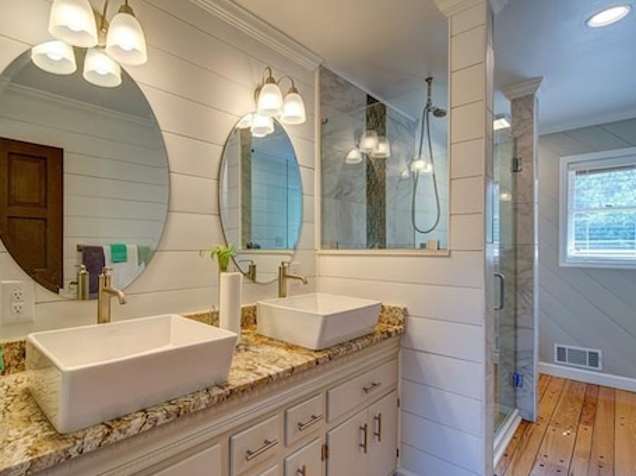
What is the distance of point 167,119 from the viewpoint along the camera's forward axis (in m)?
1.55

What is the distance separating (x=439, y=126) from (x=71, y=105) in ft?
7.08

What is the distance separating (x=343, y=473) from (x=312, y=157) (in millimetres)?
1688

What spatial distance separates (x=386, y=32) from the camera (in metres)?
2.01

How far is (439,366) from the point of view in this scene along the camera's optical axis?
5.91 ft

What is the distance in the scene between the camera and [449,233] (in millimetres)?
1784

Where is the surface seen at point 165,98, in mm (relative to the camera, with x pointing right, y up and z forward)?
(-652, 594, 1546)

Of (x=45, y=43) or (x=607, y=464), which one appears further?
(x=607, y=464)

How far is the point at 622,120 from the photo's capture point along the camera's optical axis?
336 centimetres

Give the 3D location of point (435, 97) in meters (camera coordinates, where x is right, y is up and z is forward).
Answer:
(0.83, 1.00, 2.66)

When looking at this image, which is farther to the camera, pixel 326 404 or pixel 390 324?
pixel 390 324

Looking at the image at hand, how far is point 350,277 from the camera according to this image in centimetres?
215

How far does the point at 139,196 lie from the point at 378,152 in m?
1.75

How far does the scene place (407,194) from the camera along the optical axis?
8.83 feet

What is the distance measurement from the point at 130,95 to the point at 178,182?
377 millimetres

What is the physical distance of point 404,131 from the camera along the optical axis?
2.85 metres

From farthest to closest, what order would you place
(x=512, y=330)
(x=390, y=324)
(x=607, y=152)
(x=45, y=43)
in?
(x=607, y=152), (x=512, y=330), (x=390, y=324), (x=45, y=43)

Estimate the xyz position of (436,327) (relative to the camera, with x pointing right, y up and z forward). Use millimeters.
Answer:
(573, -437, 1806)

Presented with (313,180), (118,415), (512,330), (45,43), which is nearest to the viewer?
(118,415)

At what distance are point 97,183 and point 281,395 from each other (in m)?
1.03

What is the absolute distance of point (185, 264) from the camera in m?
1.59

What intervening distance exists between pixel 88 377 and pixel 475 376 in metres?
1.55
